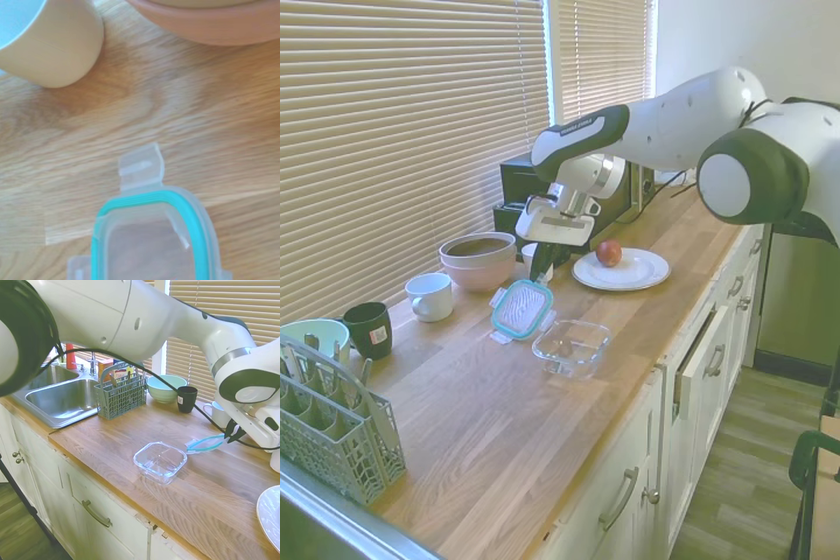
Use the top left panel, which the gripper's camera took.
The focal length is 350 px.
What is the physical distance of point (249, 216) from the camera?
0.755ft

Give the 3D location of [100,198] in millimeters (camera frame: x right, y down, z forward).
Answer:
(-31, 46, 276)

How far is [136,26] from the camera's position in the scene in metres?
0.301

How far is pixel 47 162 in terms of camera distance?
11.99 inches

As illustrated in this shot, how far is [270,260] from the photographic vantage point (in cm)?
22.0

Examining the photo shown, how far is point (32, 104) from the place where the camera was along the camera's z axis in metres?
0.327

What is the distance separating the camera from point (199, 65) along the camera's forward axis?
26.9 centimetres

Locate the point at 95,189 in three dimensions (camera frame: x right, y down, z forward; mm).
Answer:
(-36, 39, 280)

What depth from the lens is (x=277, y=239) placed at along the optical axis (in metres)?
0.221

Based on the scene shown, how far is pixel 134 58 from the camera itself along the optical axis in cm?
29.4

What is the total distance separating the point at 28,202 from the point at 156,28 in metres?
0.183

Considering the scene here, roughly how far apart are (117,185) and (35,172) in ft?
0.266

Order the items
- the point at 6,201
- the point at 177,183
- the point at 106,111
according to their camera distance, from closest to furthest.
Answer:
1. the point at 177,183
2. the point at 106,111
3. the point at 6,201

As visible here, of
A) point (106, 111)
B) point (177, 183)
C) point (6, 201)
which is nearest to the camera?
point (177, 183)

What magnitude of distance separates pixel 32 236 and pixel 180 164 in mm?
139

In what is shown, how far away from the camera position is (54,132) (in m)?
0.309

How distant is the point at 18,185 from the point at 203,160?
0.166m

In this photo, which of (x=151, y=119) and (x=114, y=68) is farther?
(x=114, y=68)

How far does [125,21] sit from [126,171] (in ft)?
0.434

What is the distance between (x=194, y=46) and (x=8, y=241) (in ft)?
0.736

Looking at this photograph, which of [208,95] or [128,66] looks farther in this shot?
[128,66]

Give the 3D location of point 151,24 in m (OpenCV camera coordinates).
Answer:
(0.010, -0.097, 0.295)

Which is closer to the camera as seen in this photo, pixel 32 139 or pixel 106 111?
pixel 106 111
